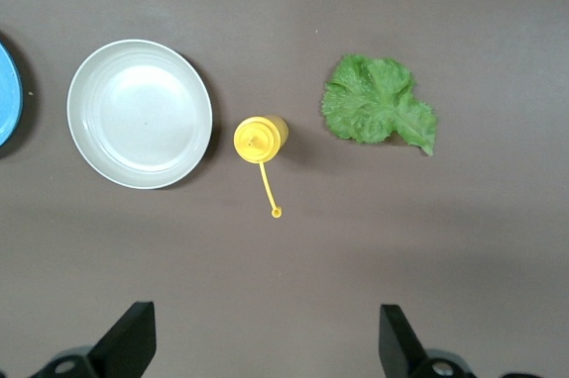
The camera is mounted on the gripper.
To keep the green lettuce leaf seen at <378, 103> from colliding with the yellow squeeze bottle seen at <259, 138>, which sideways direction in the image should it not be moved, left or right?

left

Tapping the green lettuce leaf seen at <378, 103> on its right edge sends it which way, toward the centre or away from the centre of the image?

toward the centre

